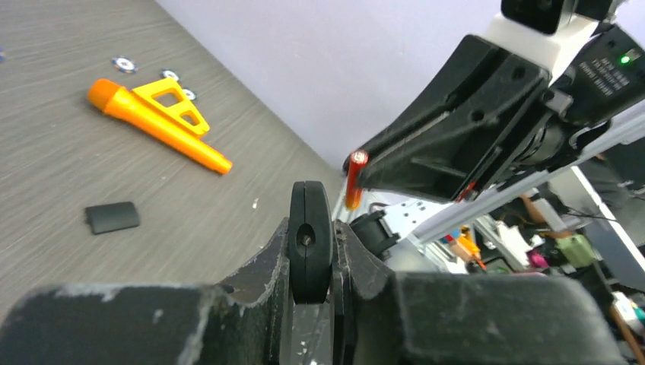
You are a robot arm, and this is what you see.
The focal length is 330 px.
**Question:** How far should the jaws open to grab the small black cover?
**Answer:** 3.6 centimeters

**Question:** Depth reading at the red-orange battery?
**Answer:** 19.2 centimeters

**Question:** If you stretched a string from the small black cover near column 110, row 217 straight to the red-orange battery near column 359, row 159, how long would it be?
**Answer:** 38.0 centimeters

